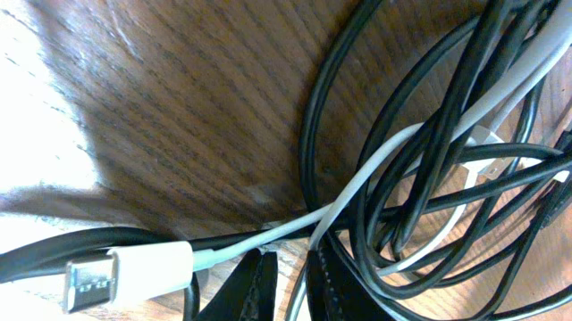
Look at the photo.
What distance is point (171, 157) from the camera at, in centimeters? approximately 7.0 cm
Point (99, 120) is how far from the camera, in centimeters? approximately 6.0 cm
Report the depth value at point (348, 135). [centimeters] approximately 8.9 cm
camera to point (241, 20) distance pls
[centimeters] approximately 6.2 cm
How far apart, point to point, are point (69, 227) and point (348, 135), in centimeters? approximately 7.8 cm
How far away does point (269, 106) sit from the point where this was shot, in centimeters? approximately 7.4 cm
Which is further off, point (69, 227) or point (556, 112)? point (556, 112)
